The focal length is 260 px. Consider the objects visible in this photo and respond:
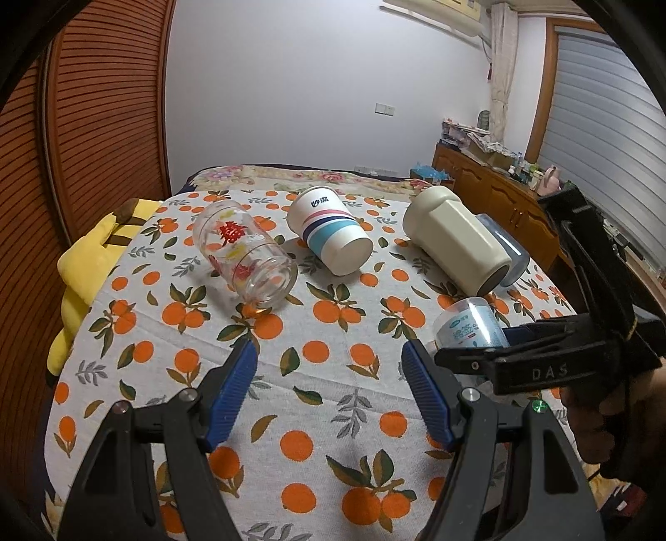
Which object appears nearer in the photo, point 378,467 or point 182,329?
point 378,467

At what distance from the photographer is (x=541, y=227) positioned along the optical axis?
1.106m

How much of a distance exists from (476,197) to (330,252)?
1.881m

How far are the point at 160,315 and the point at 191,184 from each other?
110.6cm

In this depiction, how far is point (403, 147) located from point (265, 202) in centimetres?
217.4

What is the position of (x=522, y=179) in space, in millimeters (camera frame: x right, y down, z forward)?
(1484, -755, 1467)

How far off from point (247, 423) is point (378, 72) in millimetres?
2366

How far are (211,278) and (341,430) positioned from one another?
0.187 metres

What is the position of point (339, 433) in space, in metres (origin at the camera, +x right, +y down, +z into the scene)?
(0.005, 0.104, 0.147)

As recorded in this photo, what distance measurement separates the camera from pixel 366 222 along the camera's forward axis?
37.9 cm

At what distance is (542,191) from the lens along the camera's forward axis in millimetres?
1184

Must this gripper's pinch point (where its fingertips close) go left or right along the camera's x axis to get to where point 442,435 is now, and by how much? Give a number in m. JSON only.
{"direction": "right", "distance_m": 0.036}

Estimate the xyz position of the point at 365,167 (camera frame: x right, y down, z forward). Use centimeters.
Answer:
(31.6, -99.8, 219.5)

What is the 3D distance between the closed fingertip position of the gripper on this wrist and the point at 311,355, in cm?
7.0

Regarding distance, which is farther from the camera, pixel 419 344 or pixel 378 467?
pixel 378 467

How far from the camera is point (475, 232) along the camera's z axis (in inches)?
10.00

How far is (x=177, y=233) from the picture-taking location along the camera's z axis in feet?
0.949

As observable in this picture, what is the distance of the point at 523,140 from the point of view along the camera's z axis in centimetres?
145.5

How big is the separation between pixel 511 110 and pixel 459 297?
240.6 centimetres

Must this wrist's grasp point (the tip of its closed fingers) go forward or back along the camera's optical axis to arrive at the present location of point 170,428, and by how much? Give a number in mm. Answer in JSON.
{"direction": "back", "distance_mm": 75}

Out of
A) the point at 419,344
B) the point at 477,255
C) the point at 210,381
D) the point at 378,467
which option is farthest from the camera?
the point at 477,255

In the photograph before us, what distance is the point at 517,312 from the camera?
0.887ft

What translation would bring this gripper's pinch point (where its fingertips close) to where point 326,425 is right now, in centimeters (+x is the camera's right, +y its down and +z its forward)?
(-0.3, 6.5, 1.9)

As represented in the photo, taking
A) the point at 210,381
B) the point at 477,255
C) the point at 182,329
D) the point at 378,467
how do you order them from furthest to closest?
1. the point at 477,255
2. the point at 182,329
3. the point at 378,467
4. the point at 210,381

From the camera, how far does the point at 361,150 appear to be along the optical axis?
2.078m

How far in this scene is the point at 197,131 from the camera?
168.1 cm

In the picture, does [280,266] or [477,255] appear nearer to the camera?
[280,266]
